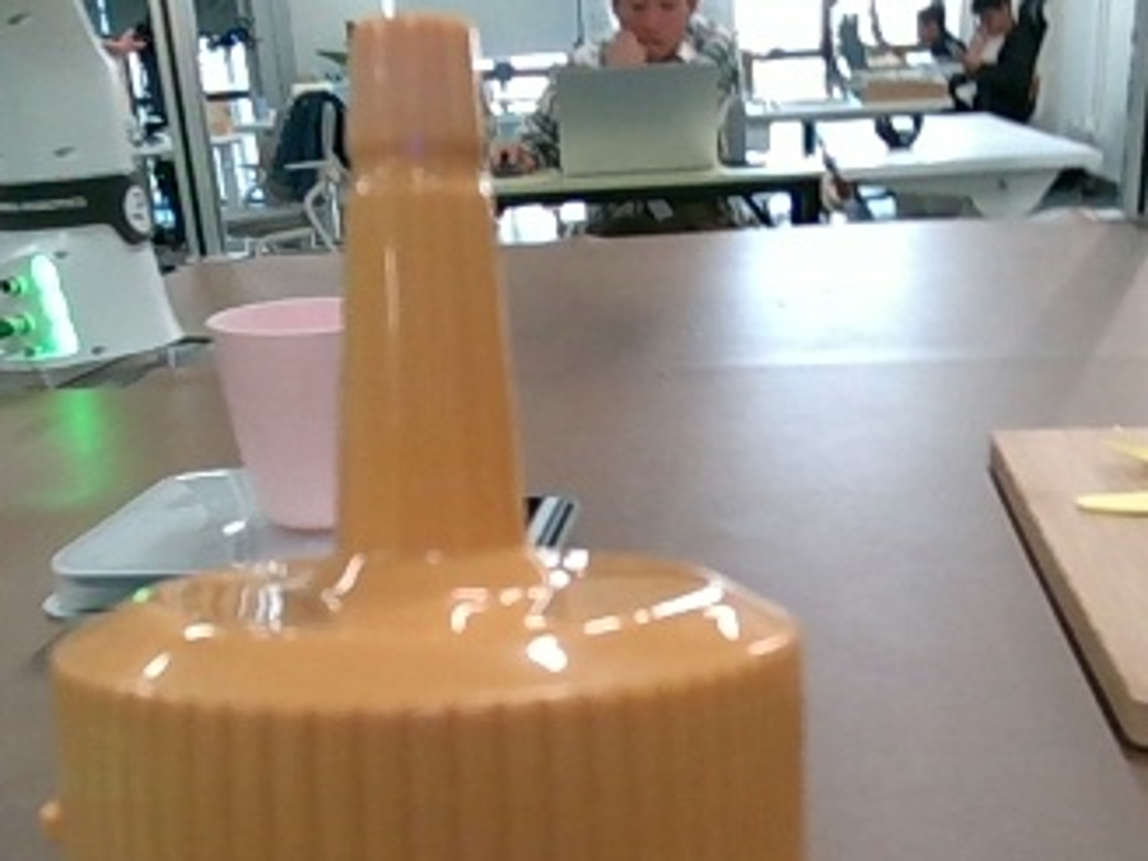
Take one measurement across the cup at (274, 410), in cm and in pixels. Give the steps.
Actual size ≈ 9.7 cm
Endpoints: (274, 302), (274, 530)
Size in pixels = 530 − 302 = 228 px
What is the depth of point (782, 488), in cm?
69.0
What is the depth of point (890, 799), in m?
0.401
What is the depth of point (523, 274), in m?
1.440
